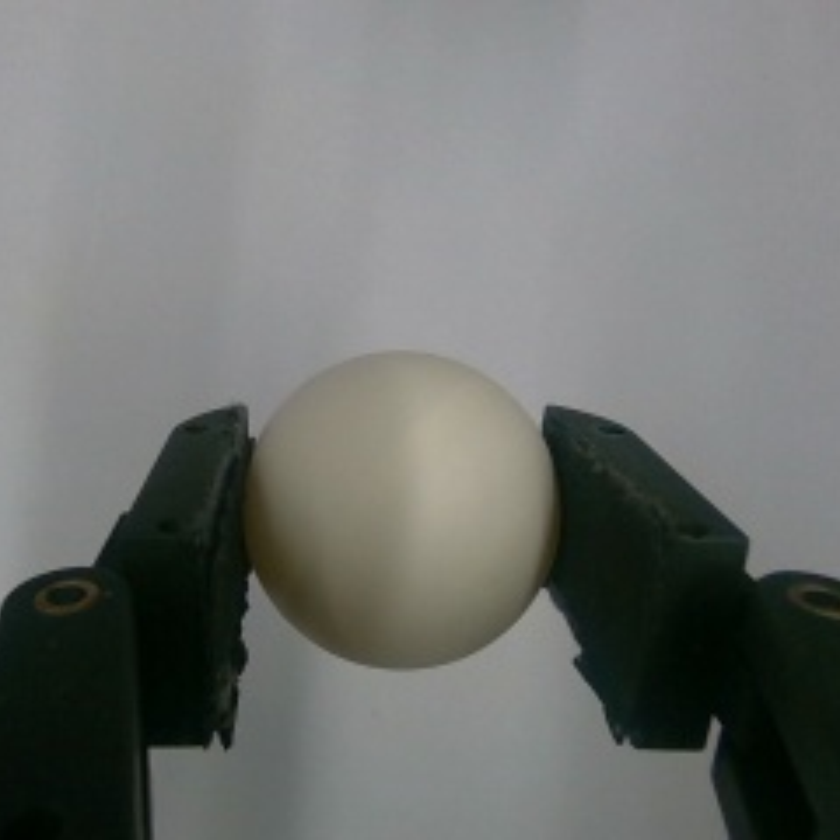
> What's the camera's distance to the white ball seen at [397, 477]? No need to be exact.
Estimated at 3 inches.
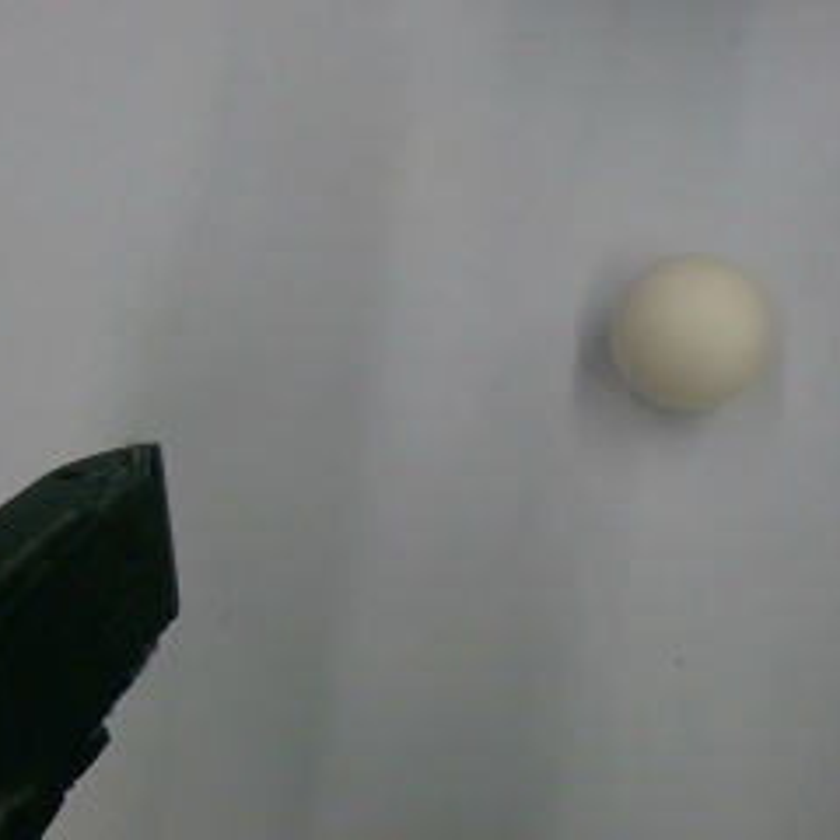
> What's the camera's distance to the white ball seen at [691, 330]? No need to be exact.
Estimated at 7 inches.
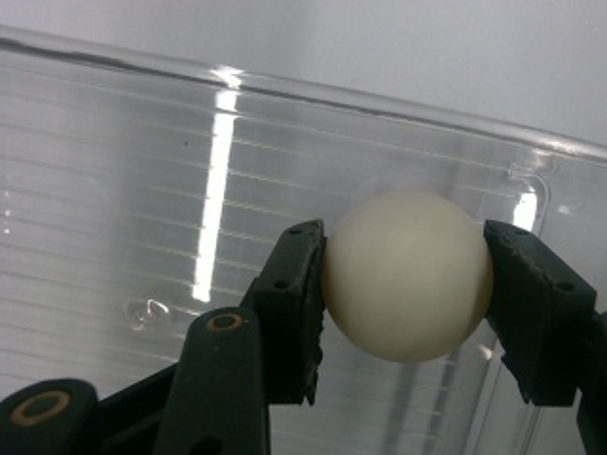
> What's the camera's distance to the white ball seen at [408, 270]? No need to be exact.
Estimated at 3 inches.
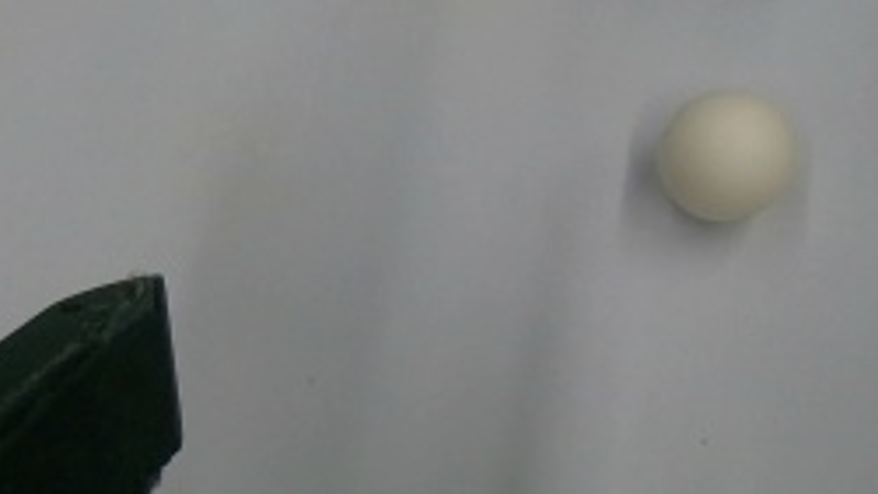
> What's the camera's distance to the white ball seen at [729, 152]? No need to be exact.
Estimated at 8 inches.
